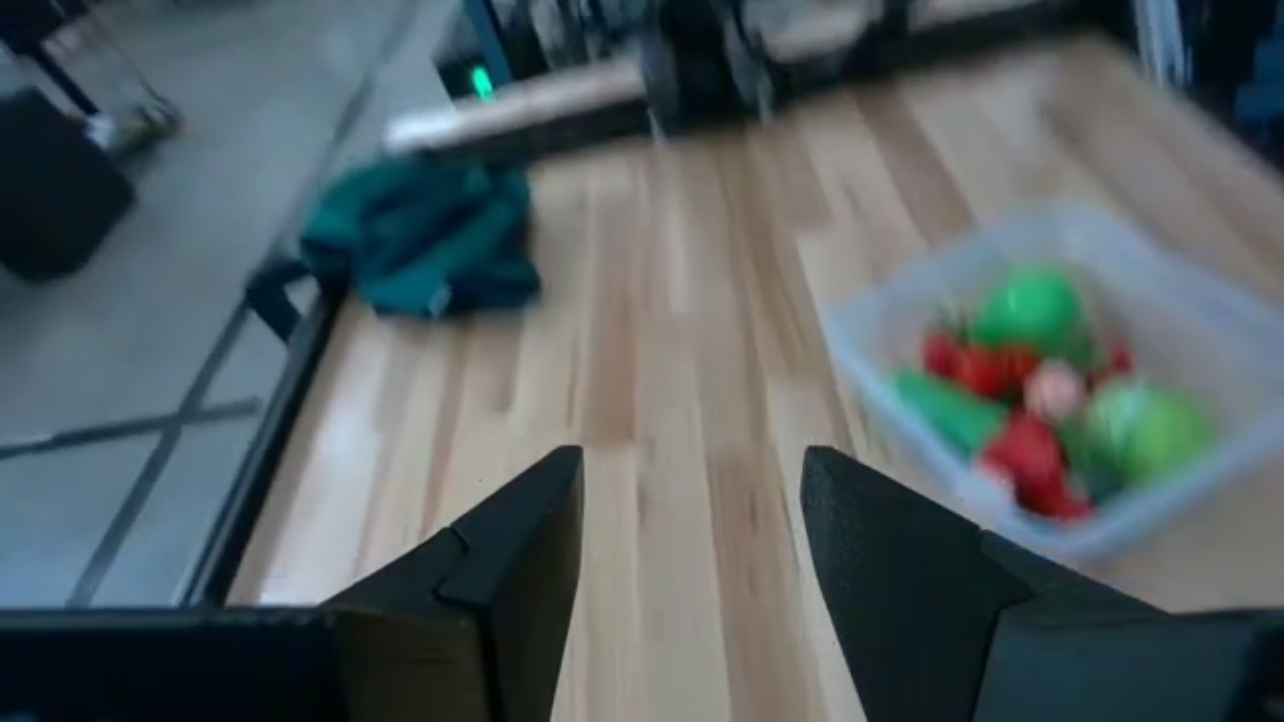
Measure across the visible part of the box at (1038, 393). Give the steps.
Real size ≈ 22.0 cm
Edge pixels: (909, 462), (1238, 287)
Apparent size = √((1238 − 909)² + (462 − 287)²) = 373 px
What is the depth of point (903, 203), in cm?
49.6
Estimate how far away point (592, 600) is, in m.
0.357
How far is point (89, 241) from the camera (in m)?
2.656
